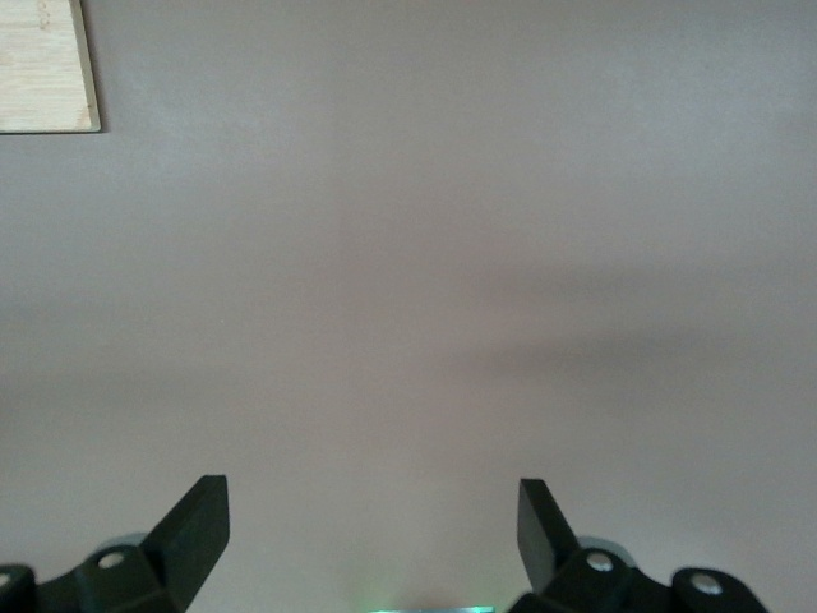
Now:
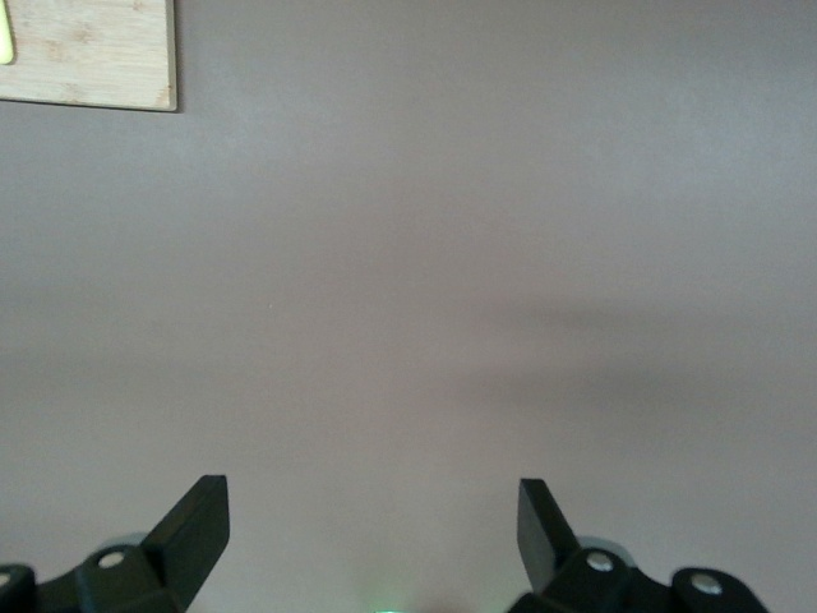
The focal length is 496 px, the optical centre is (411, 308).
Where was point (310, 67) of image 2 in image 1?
[233, 74]
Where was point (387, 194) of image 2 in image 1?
[326, 198]
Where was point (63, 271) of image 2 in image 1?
[5, 304]
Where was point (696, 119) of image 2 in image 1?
[635, 94]
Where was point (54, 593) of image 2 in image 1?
on the gripper
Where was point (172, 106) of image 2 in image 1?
[95, 126]
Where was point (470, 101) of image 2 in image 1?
[401, 95]
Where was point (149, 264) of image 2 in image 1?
[93, 290]
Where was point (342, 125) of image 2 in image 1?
[273, 132]
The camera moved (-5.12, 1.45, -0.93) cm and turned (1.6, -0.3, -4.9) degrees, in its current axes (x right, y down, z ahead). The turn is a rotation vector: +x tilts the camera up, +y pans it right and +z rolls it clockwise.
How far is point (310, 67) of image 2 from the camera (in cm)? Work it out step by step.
Match in image 1: (233, 74)
Lens distortion: small
Corrected for the turn = (233, 74) rotated by (-1.6, 0.3, 4.9) degrees = (258, 77)
Parallax in x = 258 - 310 = -52 px
Pixels from centre = 258 - 411 = -153 px
Depth = (focal length · move right - pixels from centre · move ahead) / parallax = (496 · (-5.12) - (-153) · (-0.93)) / (-52) = (-2539.52 - 142.29) / (-52) = -2681.81 / (-52) = 51.6 cm
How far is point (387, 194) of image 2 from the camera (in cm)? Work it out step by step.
Match in image 1: (326, 198)
Lens distortion: small
Corrected for the turn = (326, 198) rotated by (-1.6, 0.3, 4.9) degrees = (338, 206)
Parallax in x = 338 - 387 = -49 px
Pixels from centre = 338 - 411 = -73 px
Depth = (focal length · move right - pixels from centre · move ahead) / parallax = (496 · (-5.12) - (-73) · (-0.93)) / (-49) = (-2539.52 - 67.89) / (-49) = -2607.41 / (-49) = 53.2 cm
